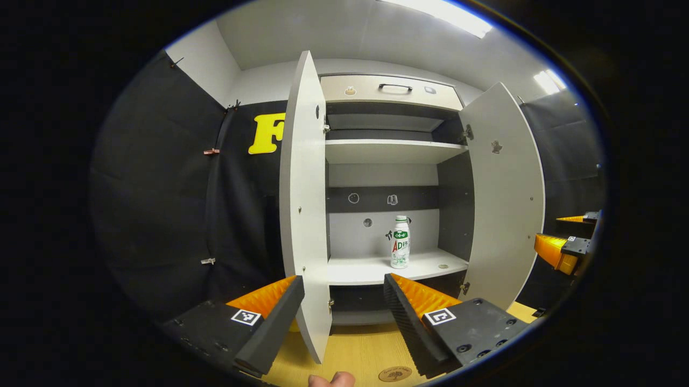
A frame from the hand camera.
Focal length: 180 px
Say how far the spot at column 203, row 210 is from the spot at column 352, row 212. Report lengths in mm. 826 mm
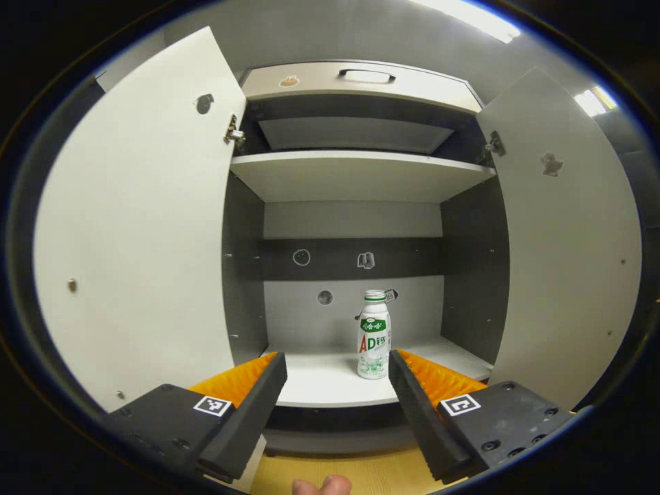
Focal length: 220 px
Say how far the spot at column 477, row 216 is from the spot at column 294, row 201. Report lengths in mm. 460 mm
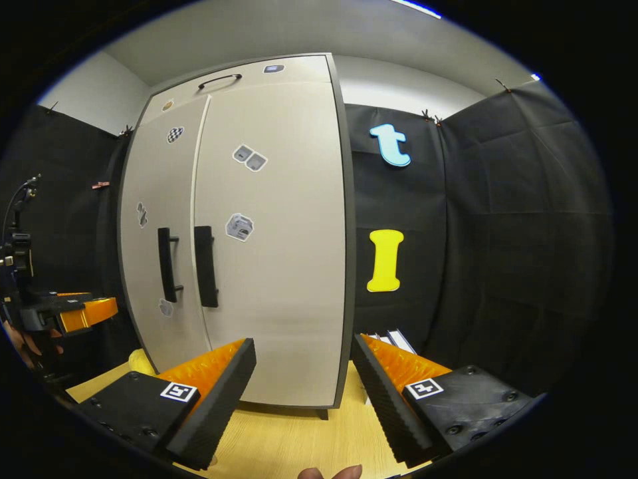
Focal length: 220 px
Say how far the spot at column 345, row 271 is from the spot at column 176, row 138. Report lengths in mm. 432 mm
